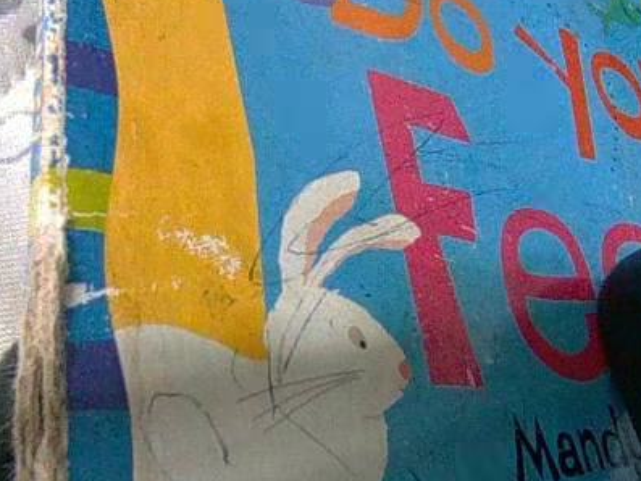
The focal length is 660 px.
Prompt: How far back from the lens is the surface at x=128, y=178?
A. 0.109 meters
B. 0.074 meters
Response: B. 0.074 meters

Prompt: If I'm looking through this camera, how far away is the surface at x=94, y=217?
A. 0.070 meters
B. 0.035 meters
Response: A. 0.070 meters

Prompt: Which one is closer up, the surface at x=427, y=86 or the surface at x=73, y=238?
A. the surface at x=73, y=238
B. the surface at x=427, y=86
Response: A. the surface at x=73, y=238

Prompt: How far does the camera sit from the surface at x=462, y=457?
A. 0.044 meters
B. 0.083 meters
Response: B. 0.083 meters

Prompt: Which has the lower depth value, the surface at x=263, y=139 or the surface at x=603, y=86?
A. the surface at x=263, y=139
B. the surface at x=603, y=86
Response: A. the surface at x=263, y=139

